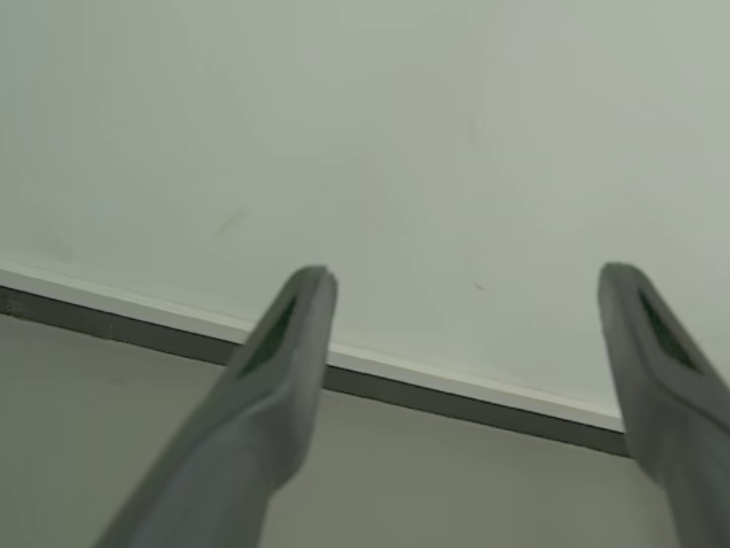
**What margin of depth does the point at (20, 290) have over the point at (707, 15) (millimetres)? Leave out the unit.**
211

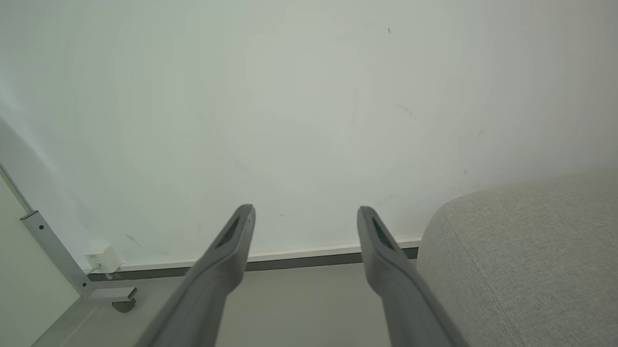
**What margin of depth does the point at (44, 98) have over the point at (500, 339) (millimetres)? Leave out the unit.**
459

